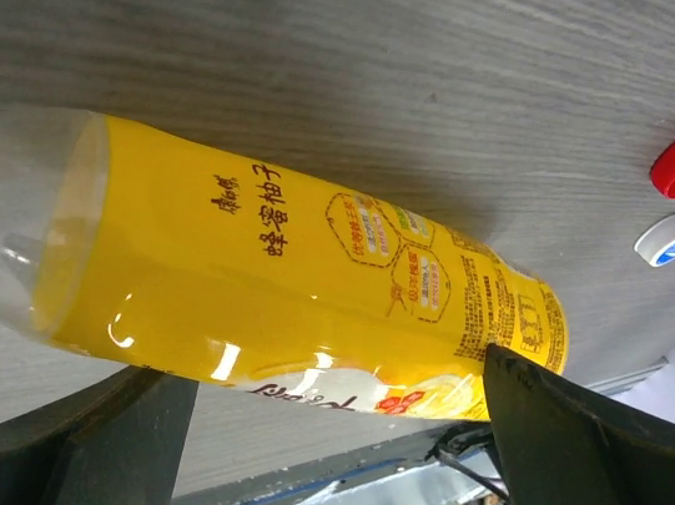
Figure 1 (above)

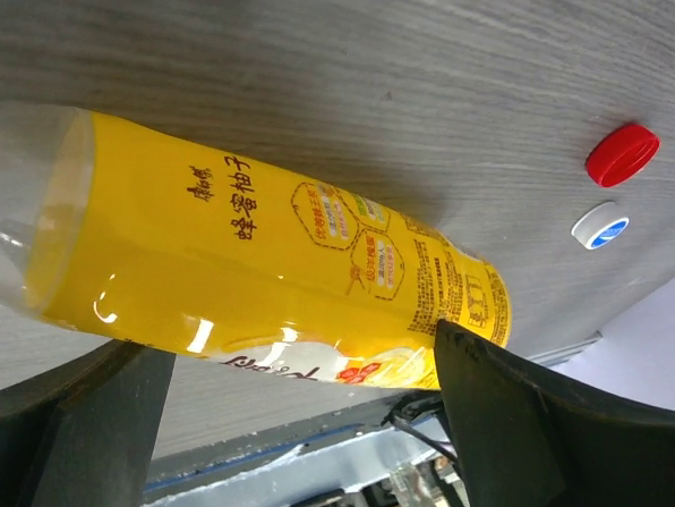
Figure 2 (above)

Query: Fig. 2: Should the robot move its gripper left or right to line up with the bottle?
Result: left
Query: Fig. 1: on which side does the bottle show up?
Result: left
